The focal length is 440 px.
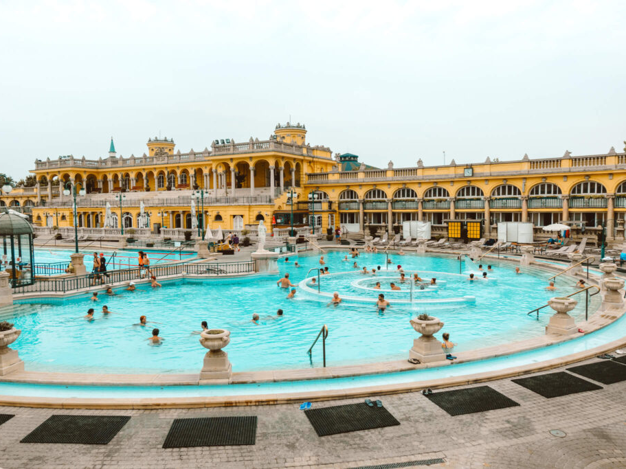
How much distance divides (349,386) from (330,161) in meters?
52.9

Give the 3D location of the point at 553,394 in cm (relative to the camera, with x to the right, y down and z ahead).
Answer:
(497, 331, 932)

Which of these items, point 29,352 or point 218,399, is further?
point 29,352

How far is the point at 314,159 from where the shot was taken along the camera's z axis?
5738 cm

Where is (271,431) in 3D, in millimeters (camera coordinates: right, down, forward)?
(-733, 3490, 7809)

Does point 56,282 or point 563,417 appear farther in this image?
point 56,282

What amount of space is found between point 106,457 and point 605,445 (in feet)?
26.2

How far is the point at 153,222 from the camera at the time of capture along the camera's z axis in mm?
56859

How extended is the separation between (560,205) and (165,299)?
3545cm

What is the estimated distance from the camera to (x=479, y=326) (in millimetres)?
16614

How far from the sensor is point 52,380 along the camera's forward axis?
32.2ft

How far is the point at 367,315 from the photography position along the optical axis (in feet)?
60.0

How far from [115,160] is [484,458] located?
7472 cm

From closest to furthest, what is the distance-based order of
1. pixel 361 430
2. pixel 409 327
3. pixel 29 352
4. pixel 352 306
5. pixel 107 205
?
pixel 361 430
pixel 29 352
pixel 409 327
pixel 352 306
pixel 107 205

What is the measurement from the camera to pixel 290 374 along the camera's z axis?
10.2 m

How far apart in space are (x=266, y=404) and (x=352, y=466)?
2.61 m

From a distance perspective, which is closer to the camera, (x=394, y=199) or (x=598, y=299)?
(x=598, y=299)

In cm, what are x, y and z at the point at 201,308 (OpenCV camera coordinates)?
(-500, 333, 1968)

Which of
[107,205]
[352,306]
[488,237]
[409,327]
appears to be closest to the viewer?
[409,327]

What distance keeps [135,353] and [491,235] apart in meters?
38.5

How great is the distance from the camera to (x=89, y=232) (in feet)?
172

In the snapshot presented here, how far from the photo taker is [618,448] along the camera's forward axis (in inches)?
285

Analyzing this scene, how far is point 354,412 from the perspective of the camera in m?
8.57
